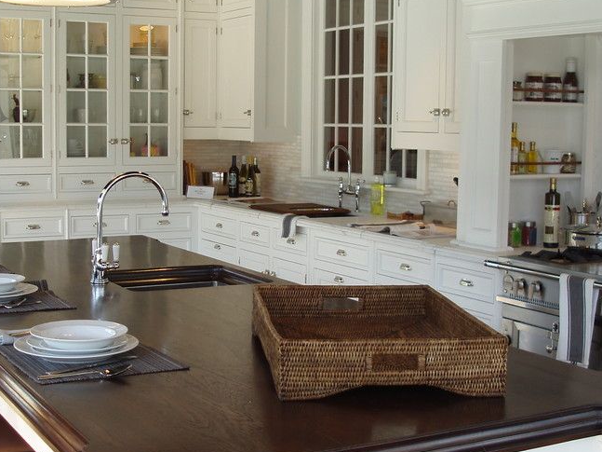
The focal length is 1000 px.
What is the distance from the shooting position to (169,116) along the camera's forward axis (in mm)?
7418

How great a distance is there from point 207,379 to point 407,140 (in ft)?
11.7

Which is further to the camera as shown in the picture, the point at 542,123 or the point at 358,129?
the point at 358,129

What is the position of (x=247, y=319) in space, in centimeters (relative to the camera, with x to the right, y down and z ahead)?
(-16, 27, 290)

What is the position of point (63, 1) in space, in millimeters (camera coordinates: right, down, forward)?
(-936, -884, 3968)

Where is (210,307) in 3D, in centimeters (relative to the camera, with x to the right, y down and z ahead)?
(-28, 25, 310)

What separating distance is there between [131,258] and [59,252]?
0.37 metres

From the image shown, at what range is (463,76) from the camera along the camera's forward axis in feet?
15.7

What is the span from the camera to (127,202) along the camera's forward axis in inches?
279

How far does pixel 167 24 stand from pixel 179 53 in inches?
8.8

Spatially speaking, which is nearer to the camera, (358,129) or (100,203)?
(100,203)

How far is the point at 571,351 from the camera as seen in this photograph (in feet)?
12.8

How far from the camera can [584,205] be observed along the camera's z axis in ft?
15.7

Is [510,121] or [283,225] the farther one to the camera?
[283,225]

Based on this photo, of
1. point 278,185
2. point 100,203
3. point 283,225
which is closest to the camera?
point 100,203

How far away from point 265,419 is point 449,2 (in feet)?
12.3

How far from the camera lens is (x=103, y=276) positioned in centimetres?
364

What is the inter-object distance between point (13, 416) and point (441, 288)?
304 cm

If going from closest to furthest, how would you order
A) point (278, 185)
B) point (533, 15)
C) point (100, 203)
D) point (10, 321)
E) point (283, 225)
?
1. point (10, 321)
2. point (100, 203)
3. point (533, 15)
4. point (283, 225)
5. point (278, 185)

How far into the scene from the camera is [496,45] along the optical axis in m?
4.60

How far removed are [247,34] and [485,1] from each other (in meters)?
2.83

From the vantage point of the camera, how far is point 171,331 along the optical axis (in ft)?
8.97

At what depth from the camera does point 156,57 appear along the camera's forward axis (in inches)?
290
